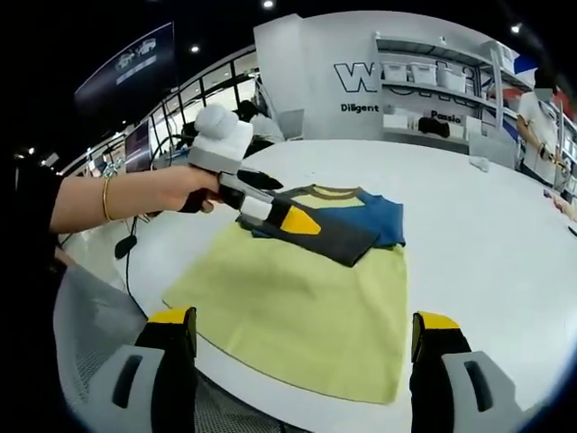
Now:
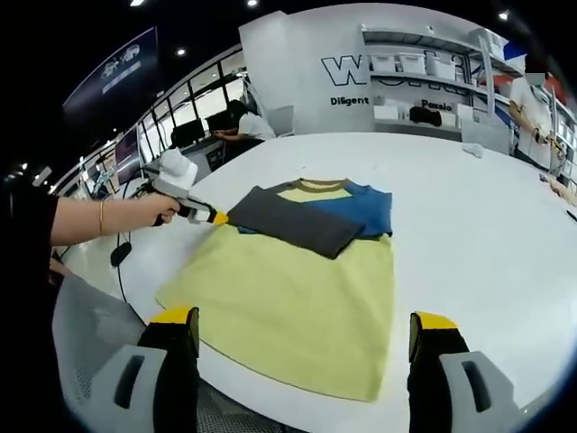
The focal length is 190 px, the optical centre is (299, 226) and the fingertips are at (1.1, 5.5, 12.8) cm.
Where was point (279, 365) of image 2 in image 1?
[293, 369]
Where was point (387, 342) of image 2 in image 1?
[402, 350]
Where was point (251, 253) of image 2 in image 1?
[265, 257]
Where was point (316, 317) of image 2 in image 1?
[332, 323]
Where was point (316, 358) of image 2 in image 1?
[332, 362]
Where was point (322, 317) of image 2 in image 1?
[338, 323]
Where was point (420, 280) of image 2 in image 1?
[432, 291]
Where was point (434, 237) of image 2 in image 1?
[444, 250]
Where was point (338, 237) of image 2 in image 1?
[355, 246]
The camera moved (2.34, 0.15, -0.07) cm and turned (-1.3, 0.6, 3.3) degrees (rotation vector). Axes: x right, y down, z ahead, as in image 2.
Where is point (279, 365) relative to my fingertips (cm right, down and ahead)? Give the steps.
In image 1: (293, 369)
Lens distortion: too large to triangulate
Estimated depth ≈ 16.2 cm
Right of the camera ≈ -2.1 cm
Down from the camera ≈ 14.9 cm
From the fingertips = (right, down, depth) − fingertips = (-2.1, 14.9, 16.2) − (1.1, 5.5, 12.8) = (-3.2, 9.4, 3.4) cm
Would the fingertips close on that exact spot? no
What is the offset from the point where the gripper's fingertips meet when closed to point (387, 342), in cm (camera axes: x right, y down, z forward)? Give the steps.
In image 1: (402, 350)
Lens distortion: too large to triangulate
Estimated depth ≈ 16.0 cm
Right of the camera ≈ 9.4 cm
Down from the camera ≈ 12.4 cm
From the fingertips = (right, down, depth) − fingertips = (9.4, 12.4, 16.0) − (1.1, 5.5, 12.8) = (8.3, 6.9, 3.2) cm
Would the fingertips close on that exact spot? no
